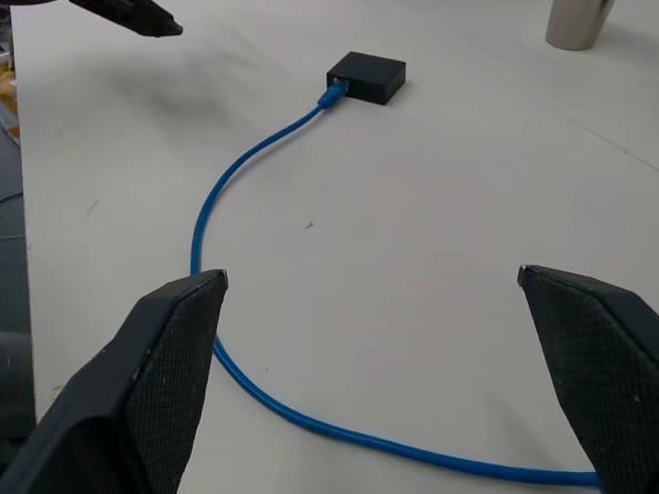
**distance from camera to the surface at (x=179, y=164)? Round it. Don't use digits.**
thirty-two centimetres

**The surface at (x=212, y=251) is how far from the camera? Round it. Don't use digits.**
twenty-six centimetres

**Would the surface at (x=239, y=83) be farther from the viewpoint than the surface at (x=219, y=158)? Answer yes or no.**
yes

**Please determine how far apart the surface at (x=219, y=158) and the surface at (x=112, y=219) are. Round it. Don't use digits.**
nine centimetres

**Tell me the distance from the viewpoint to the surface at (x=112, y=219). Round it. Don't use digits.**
twenty-nine centimetres

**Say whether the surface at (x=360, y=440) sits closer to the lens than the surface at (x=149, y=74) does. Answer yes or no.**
yes

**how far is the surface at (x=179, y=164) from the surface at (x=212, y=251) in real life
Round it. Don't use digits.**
ten centimetres

